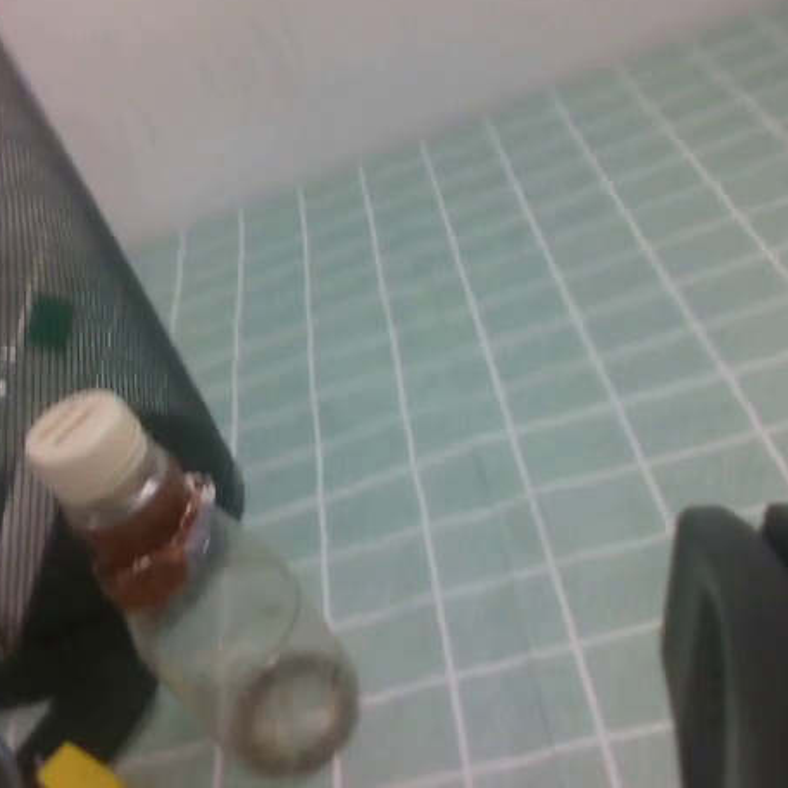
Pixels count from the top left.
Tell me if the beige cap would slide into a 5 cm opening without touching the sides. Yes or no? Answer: yes
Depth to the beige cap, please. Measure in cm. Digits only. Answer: 31.7
